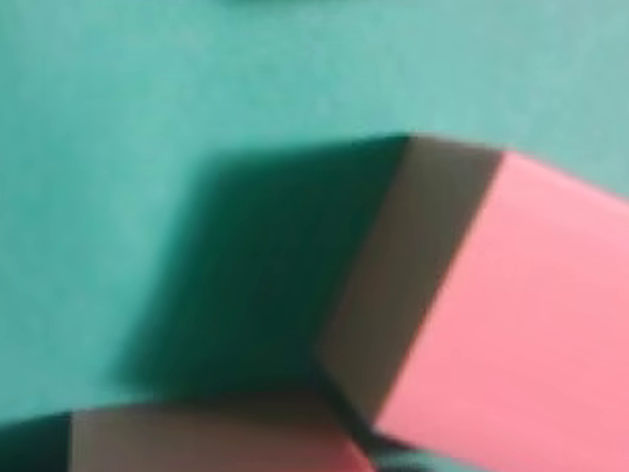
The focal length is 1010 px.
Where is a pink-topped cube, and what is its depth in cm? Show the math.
Location: (530, 328)
Endpoints: (478, 464), (598, 191)
Size in the image = √((598 - 478)² + (464 - 191)²) = 298 px
True size ≈ 2.9 cm
Depth = focal length × true size / size in the image = 1010 × 2.9 / 298 = 9.8 cm
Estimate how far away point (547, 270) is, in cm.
9.7
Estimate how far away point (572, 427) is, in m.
0.100
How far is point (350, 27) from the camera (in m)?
0.121
